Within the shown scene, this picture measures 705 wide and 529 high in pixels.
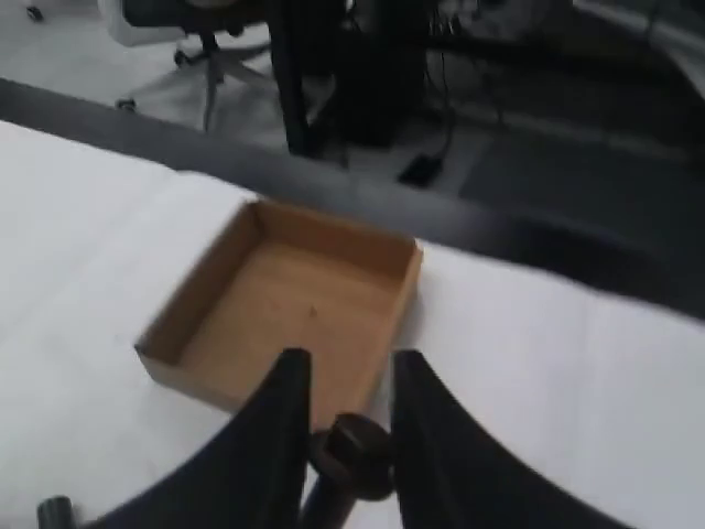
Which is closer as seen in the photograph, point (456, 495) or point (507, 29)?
point (456, 495)

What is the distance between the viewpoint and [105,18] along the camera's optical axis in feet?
5.044

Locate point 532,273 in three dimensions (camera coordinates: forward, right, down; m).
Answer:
(0.441, 0.146, 0.027)

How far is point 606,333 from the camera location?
403 mm

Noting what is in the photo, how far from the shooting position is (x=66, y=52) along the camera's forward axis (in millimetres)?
2235

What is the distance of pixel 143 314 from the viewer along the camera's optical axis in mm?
420

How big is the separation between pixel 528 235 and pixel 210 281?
271 mm

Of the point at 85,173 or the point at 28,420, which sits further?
the point at 85,173

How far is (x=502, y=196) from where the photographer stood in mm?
969

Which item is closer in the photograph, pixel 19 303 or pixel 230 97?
pixel 19 303

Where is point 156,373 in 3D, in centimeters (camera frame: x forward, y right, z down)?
(36.6, -13.3, 8.9)

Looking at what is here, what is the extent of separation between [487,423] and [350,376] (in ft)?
0.316

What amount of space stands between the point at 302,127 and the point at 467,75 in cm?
76.4

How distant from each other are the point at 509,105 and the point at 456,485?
1924 millimetres

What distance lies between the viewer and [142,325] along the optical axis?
41.3 centimetres

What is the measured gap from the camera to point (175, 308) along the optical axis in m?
0.379

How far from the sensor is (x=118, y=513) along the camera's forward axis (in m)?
0.062

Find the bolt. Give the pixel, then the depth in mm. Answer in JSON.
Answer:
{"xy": [350, 446], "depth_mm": 104}
